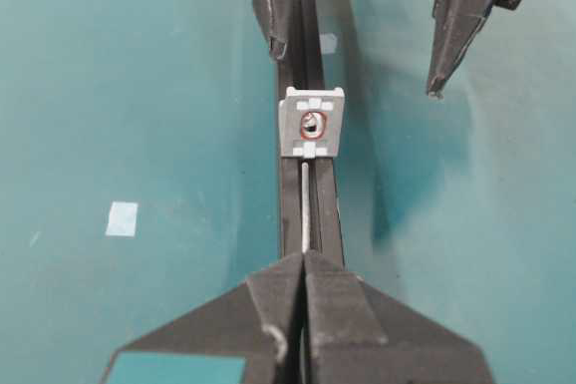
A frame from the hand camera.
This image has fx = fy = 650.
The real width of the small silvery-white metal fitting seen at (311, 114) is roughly 2 cm.
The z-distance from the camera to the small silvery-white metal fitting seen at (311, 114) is 22 cm.
